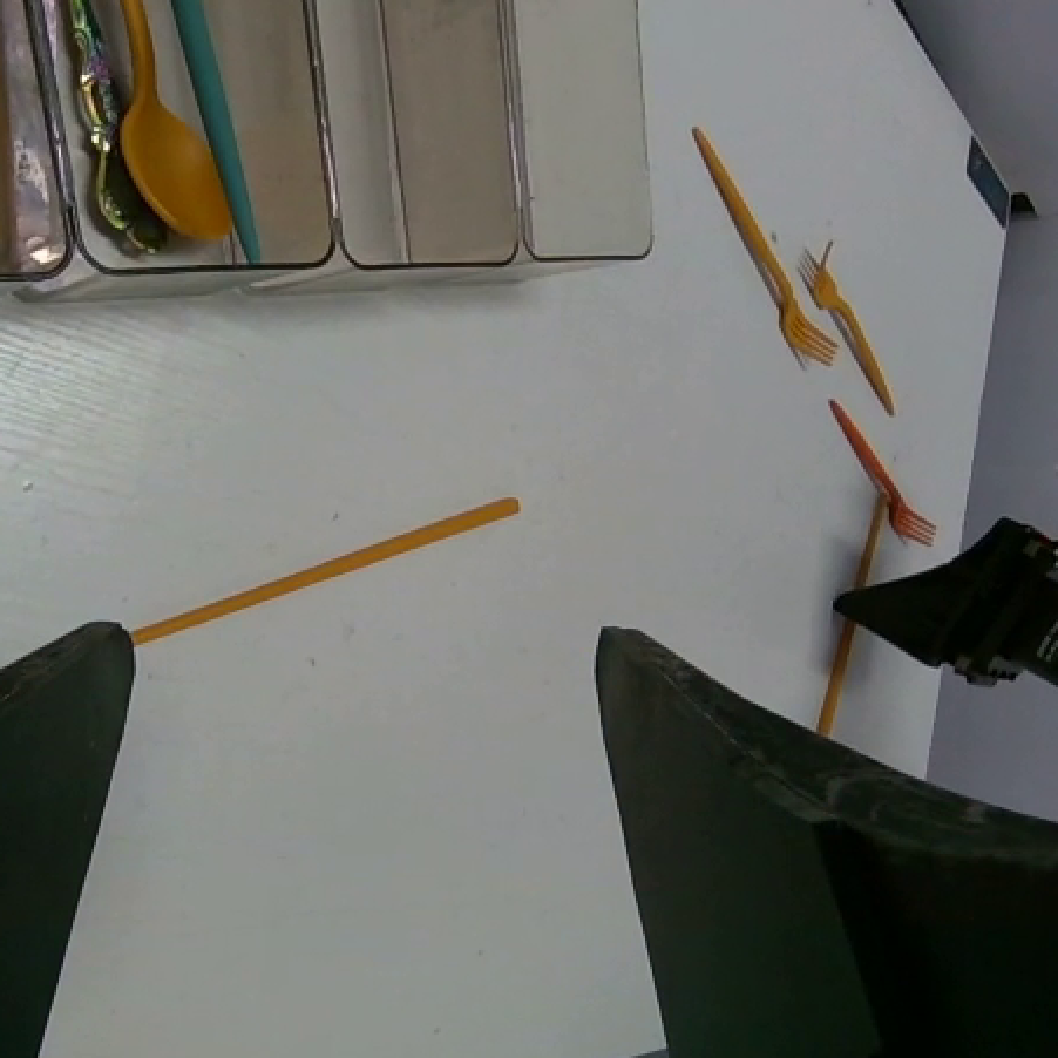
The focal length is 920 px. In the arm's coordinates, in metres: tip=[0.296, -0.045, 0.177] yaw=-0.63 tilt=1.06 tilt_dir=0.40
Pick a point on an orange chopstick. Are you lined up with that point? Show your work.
Orange chopstick: pixel (500, 510)
Spot straight below the gripper: (3, 586)
Offset right in the picture ≈ 0.211 m
Offset up in the picture ≈ 0.023 m
Picture right, in the arm's axes = (cos(yaw), sin(yaw)) = (cos(-0.63), sin(-0.63)) = (0.808, -0.589)
Picture up, in the arm's axes = (-sin(yaw), cos(yaw)) = (0.589, 0.808)
Move = offset right × picture right + offset up × picture up = 0.211 × (0.808, -0.589) + 0.023 × (0.589, 0.808) = (0.184, -0.106) m
New position = tip + move = (0.296, -0.045) + (0.184, -0.106) = (0.480, -0.151) m
Distance to move = √(0.184² + (-0.106)²) = 0.212 m
Lined up (within 0.02 m)? 0.212 ≥ 0.02, so no
